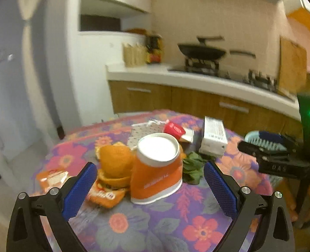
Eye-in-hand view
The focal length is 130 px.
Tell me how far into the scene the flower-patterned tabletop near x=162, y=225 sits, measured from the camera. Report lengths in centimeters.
approximately 17.1 cm
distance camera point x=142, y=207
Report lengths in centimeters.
approximately 20.0 cm
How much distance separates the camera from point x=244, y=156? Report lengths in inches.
approximately 11.1 in
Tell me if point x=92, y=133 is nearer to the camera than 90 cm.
yes
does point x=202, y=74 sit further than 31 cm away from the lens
yes
